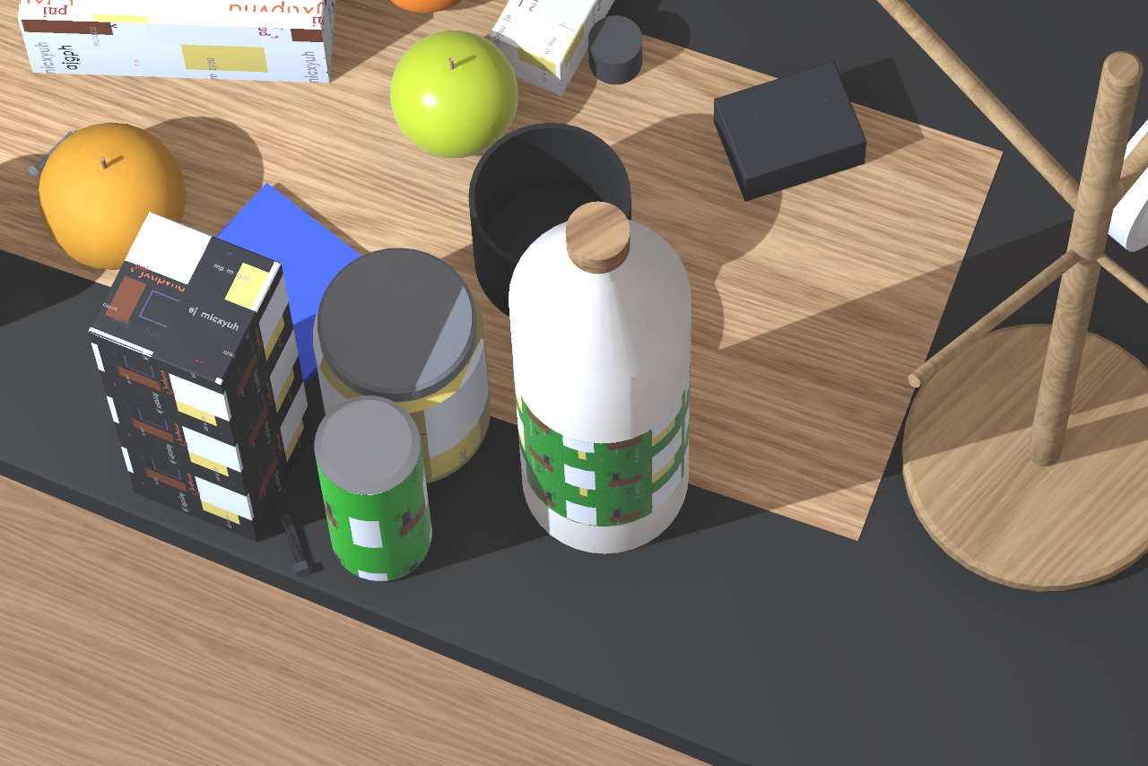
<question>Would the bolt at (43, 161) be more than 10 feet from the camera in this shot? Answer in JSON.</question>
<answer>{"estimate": false}</answer>
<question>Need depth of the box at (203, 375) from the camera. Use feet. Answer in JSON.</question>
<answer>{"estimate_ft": 7.4}</answer>
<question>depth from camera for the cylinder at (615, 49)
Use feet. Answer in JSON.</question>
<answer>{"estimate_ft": 8.3}</answer>
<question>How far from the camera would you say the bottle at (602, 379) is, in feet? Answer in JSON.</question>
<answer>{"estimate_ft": 7.3}</answer>
